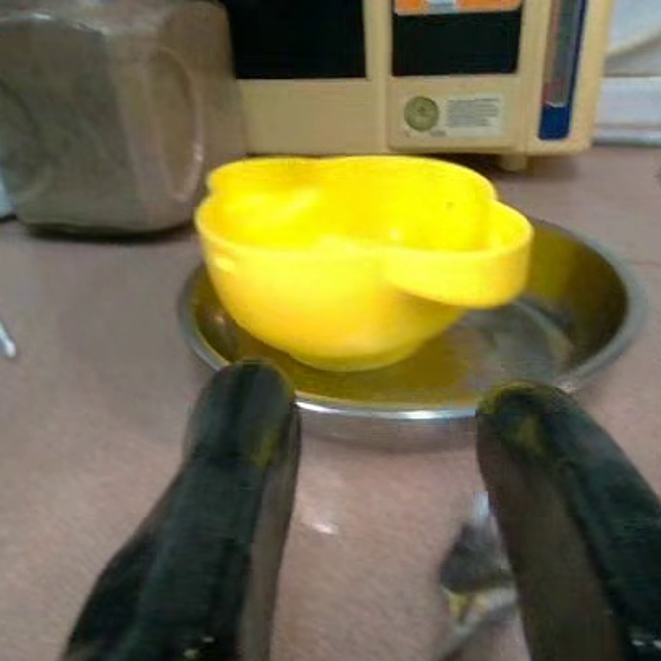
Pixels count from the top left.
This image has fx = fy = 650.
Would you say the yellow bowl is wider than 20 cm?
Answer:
No
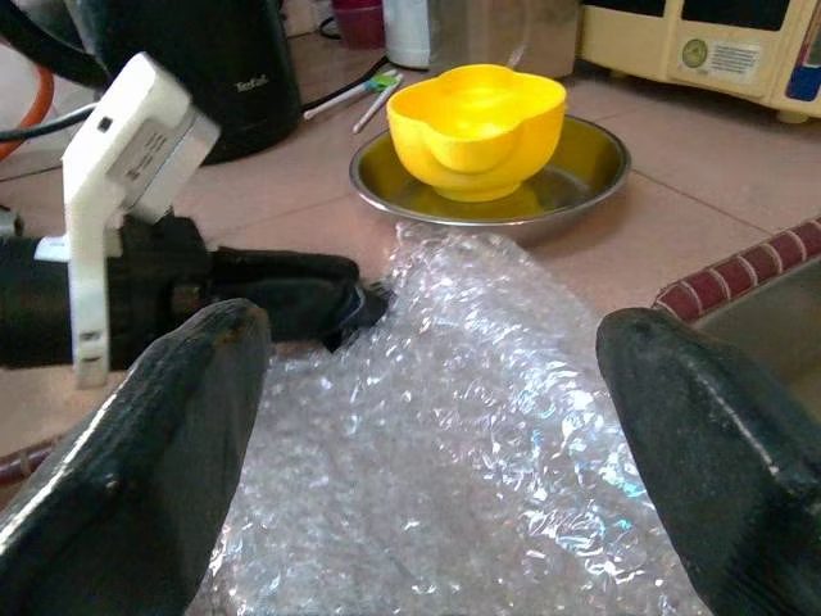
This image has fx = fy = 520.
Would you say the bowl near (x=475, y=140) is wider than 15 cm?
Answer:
No
